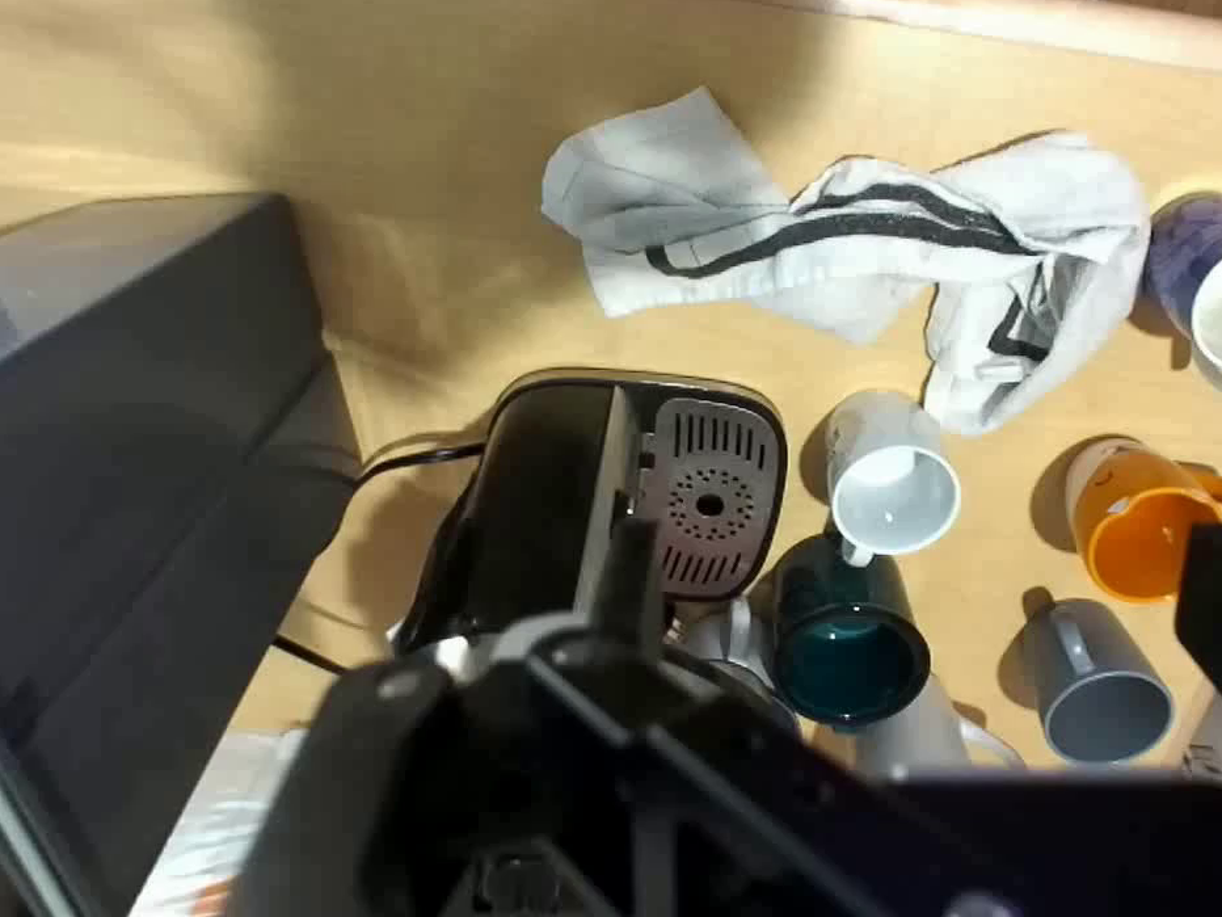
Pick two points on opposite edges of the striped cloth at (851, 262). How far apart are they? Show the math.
True span ≈ 33.5 cm
Edge pixels: (560, 228), (1133, 296)
Span in the image = √((1133 − 560)² + (296 − 228)²) = 577 px
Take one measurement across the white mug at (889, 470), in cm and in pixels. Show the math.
True span ≈ 10.5 cm
Edge pixels: (875, 391), (904, 553)
Span in the image = √((904 − 875)² + (553 − 391)²) = 165 px
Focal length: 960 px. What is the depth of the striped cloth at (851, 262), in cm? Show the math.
Depth = focal length × true span ÷ span in the image = 960 × 33.5 ÷ 577 = 55.7 cm
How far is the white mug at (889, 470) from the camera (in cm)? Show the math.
Depth = focal length × true span ÷ span in the image = 960 × 10.5 ÷ 165 = 61.1 cm
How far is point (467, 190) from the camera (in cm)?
55.2
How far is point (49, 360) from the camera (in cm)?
33.4
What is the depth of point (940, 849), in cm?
7.5
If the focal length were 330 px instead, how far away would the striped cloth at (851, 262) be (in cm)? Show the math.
Depth = focal length × true span ÷ span in the image = 330 × 33.5 ÷ 577 = 19.2 cm
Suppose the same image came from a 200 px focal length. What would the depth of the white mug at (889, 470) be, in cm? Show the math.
Depth = focal length × true span ÷ span in the image = 200 × 10.5 ÷ 165 = 12.7 cm
